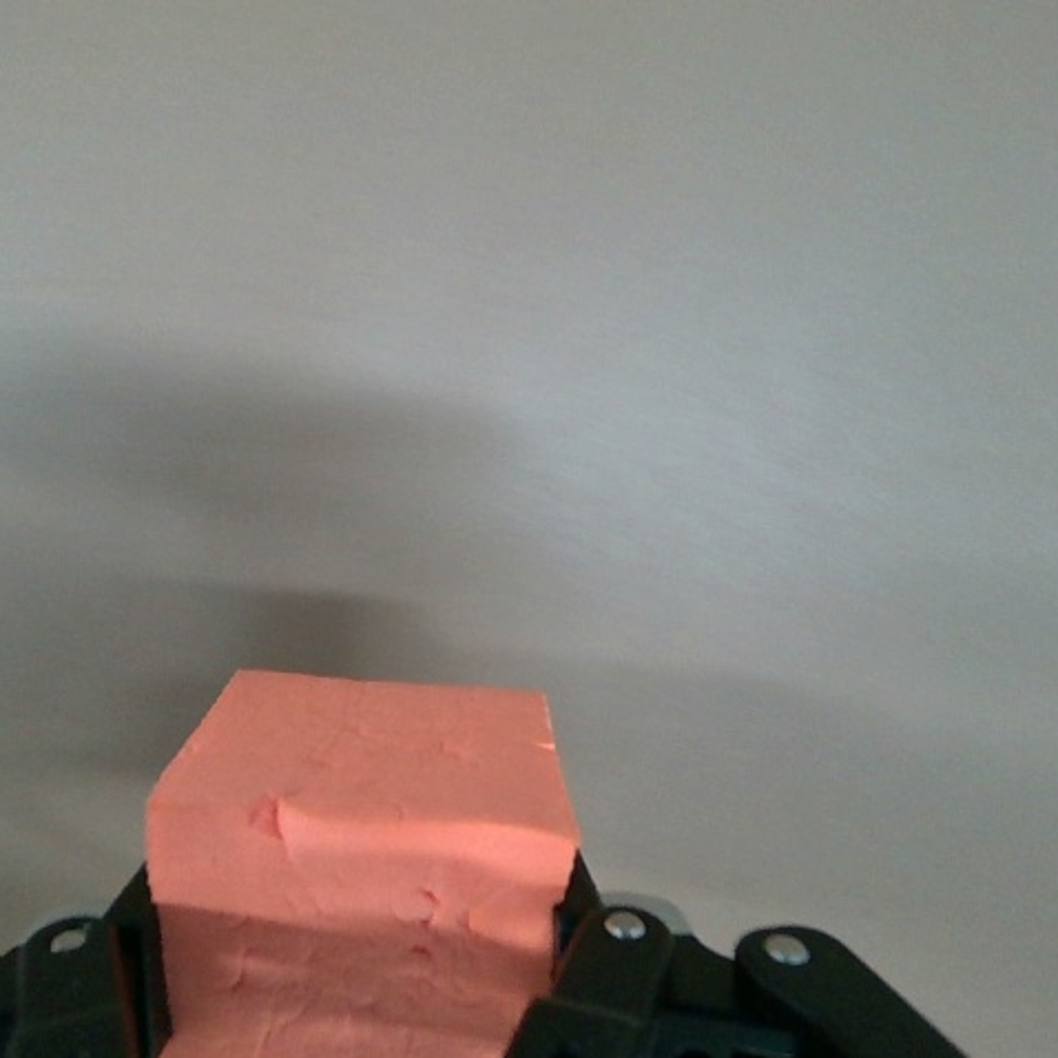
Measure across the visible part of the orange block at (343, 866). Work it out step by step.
True span ≈ 5.9 cm
Edge pixels: (149, 866), (569, 866)
Span in pixels = 569 − 149 = 420 px
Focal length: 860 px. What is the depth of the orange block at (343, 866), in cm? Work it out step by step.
Distance from the camera = focal length × true span ÷ span in pixels = 860 × 5.9 ÷ 420 = 12.1 cm
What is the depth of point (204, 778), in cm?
12.7
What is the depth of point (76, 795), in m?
0.27
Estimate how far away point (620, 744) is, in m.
0.26
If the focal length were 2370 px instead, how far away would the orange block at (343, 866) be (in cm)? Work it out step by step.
Distance from the camera = focal length × true span ÷ span in pixels = 2370 × 5.9 ÷ 420 = 33.3 cm
